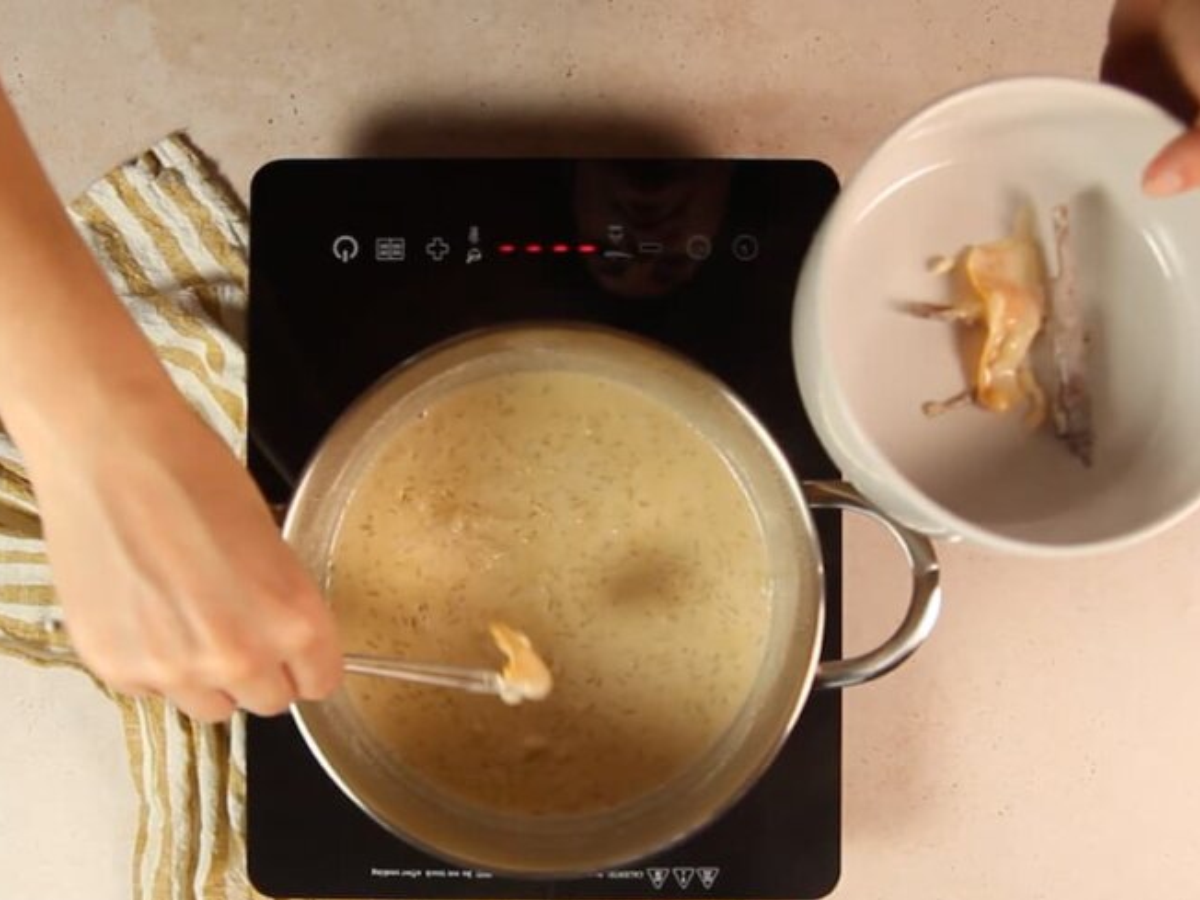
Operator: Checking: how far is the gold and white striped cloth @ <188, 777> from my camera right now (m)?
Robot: Somewhere near 0.885 m.
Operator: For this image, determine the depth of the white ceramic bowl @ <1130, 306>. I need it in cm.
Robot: Maybe 76.7 cm.
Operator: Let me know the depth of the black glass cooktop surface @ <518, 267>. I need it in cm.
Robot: The camera is 86.3 cm from the black glass cooktop surface @ <518, 267>.
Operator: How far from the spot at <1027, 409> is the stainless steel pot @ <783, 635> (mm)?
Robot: About 142 mm apart.
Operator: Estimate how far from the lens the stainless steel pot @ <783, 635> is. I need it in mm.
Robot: 813 mm, roughly.
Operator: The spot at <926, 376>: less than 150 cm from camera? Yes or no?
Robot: yes
